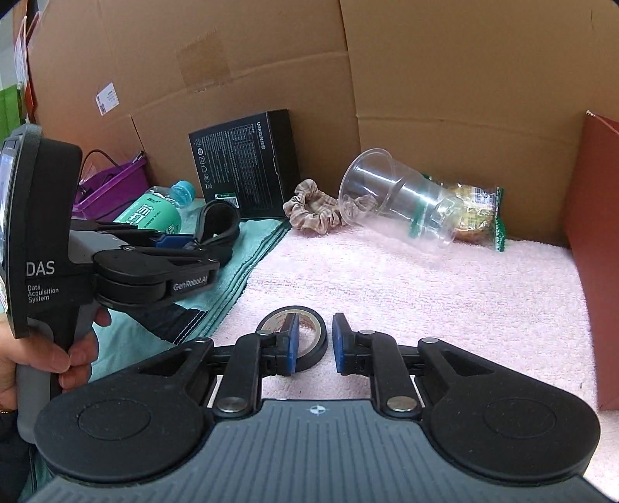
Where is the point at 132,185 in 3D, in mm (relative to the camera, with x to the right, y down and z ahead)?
(-266, -101, 359)

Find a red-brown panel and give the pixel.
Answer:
(592,252)

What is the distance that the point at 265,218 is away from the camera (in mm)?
247

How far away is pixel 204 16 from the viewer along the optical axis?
0.189 meters

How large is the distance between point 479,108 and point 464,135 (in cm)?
2.3

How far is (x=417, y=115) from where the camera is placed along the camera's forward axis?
0.179 m

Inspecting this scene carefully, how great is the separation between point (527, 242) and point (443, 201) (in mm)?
92

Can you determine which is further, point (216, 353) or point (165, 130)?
point (165, 130)

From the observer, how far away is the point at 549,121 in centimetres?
13.2

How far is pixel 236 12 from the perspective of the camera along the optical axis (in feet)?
0.582

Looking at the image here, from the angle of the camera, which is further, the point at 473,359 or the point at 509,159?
the point at 509,159

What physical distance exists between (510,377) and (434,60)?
18.4 cm

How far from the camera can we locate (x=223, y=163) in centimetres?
23.0

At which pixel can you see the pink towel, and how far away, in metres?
(426, 286), 0.169 metres

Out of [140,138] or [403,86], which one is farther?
[140,138]

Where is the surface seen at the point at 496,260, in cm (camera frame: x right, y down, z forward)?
(12.4, 0.4, 17.2)

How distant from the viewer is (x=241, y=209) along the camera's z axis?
0.816 ft

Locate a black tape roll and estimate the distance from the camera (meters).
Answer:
[307,352], 0.133 meters

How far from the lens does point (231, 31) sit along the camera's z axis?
0.192m

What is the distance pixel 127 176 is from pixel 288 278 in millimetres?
317

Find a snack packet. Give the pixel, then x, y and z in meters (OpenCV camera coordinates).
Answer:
(476,215), at (0.113, -0.028, 0.181)
